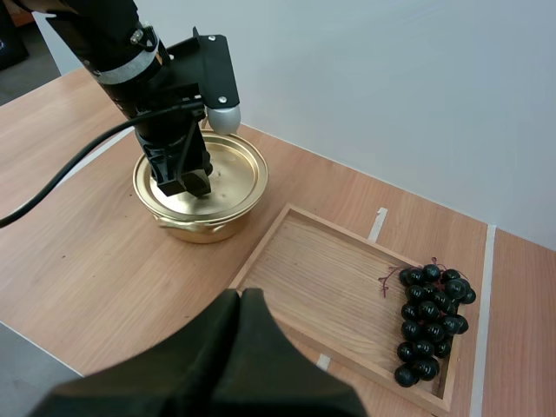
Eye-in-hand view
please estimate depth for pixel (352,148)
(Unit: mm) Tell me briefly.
Pixel (352,148) appears at a camera distance of 556 mm.
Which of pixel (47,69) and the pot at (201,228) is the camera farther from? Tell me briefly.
Of pixel (47,69) and the pot at (201,228), the one sitting further away is pixel (47,69).
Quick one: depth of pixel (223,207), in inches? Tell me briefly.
The distance between the lens and pixel (223,207) is 16.0 in.
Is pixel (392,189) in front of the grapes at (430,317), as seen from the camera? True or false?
false
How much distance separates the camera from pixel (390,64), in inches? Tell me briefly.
Along the camera's viewing axis, pixel (390,64) is 17.2 in out.
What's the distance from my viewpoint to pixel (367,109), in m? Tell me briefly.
The distance from the camera to pixel (367,109) is 0.497 m.
